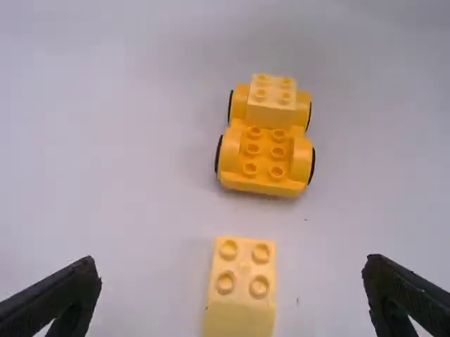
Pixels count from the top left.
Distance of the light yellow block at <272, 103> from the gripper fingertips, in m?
About 0.116 metres straight-line.
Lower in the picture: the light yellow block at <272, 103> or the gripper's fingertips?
The gripper's fingertips are lower in the picture.
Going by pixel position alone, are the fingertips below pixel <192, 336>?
No.
